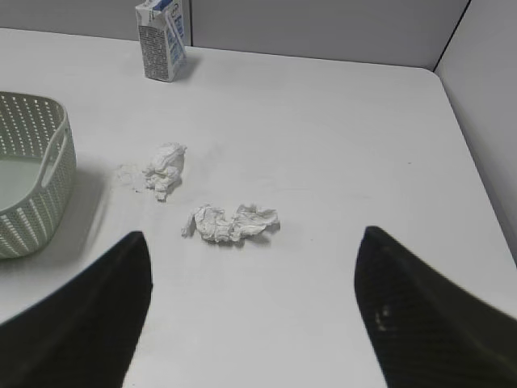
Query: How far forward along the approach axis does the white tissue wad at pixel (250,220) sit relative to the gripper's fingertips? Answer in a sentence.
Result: The along-axis distance from the fingertips to the white tissue wad at pixel (250,220) works out to 26.0 centimeters.
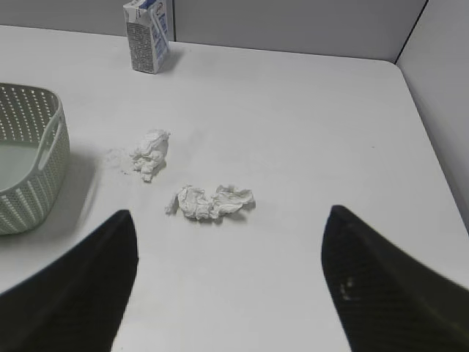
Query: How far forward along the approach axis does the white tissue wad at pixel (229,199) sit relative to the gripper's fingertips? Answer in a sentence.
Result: The along-axis distance from the fingertips to the white tissue wad at pixel (229,199) works out to 25.6 centimeters.
